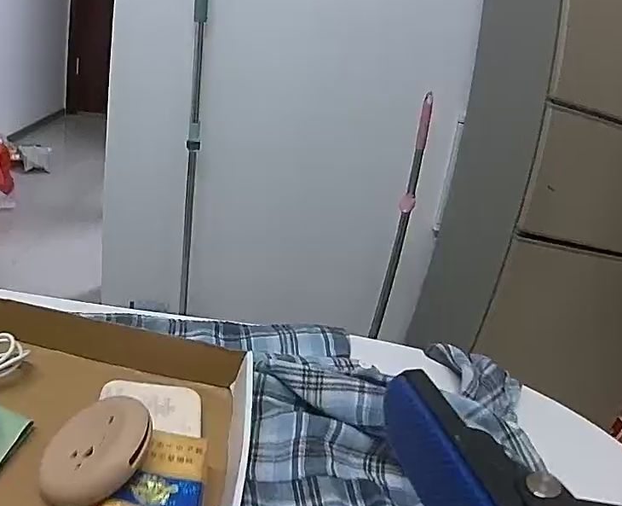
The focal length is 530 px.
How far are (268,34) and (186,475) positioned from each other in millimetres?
1166

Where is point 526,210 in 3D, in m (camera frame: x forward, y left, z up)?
(0.936, -0.414, 0.074)

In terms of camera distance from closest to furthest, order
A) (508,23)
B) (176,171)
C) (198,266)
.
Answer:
(508,23) → (176,171) → (198,266)

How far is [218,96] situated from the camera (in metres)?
1.29

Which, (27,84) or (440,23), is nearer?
(440,23)

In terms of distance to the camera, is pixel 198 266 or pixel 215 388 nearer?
pixel 215 388

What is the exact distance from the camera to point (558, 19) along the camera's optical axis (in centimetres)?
80.0

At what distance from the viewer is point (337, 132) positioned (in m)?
1.34

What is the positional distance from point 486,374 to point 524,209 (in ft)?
1.91

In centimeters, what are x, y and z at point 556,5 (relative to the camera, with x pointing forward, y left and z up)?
(80.1, -47.2, 42.3)

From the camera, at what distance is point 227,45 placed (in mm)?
1237

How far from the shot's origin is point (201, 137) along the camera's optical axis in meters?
1.33

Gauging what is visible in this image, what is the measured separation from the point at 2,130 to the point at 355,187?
2.57 metres

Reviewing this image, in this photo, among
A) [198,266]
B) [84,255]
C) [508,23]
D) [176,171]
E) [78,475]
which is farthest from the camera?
[84,255]

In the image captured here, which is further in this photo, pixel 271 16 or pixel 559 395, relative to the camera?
pixel 271 16

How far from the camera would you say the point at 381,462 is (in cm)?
36.1

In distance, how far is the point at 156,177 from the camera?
1374 mm

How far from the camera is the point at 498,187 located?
3.509 feet

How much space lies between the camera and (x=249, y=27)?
4.000 ft

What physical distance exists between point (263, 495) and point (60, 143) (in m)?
3.36

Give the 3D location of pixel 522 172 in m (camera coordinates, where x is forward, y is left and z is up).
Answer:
(0.950, -0.417, 0.145)

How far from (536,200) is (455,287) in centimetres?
38.9

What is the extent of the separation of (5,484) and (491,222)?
1.03 meters
